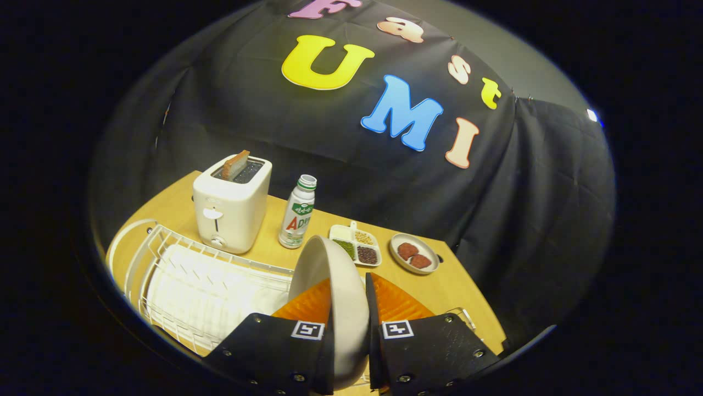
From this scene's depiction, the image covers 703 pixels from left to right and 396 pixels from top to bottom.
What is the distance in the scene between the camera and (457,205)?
36.10 inches

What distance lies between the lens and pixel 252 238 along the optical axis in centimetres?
32.3

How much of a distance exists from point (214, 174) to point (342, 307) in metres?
0.33

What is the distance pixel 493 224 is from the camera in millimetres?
829

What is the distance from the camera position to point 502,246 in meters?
0.76

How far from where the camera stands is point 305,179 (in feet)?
1.11

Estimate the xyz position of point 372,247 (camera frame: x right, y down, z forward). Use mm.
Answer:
(49, 145, 527)

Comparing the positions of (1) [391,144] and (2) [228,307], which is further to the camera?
(1) [391,144]

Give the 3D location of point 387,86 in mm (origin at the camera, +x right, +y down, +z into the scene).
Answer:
(127, -545, 560)

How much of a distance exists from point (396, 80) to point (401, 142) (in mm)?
324

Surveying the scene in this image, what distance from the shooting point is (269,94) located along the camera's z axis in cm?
46.6

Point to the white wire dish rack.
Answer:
(208, 292)

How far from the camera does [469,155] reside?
31.66 inches

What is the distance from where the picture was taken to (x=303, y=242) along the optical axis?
0.44 m

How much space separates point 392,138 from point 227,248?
706 millimetres

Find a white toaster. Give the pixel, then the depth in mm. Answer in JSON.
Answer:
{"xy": [230, 205], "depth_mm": 237}

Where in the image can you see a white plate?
(336, 285)

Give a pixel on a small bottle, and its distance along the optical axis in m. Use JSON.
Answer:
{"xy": [296, 212], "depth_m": 0.337}

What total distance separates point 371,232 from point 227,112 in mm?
745

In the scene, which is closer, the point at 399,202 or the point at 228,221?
the point at 228,221

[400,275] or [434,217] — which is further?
[434,217]

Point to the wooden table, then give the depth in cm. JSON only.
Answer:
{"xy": [450, 292], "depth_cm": 46.1}
